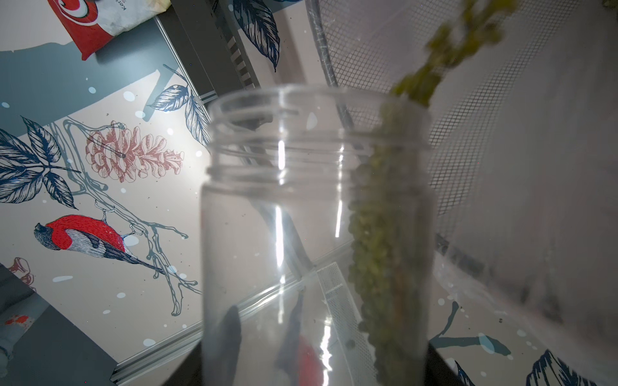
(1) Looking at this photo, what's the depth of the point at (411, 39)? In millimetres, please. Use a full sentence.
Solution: The depth of the point at (411, 39) is 179mm.
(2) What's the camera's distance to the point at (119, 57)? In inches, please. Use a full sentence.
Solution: In this image, the depth of the point at (119, 57) is roughly 14.9in.
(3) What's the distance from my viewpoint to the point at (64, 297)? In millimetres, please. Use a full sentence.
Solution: The point at (64, 297) is at a depth of 496mm.
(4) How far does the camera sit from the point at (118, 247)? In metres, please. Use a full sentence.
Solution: The depth of the point at (118, 247) is 0.489m.
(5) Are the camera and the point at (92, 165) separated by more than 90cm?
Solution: No.
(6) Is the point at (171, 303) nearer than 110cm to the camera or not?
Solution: Yes.
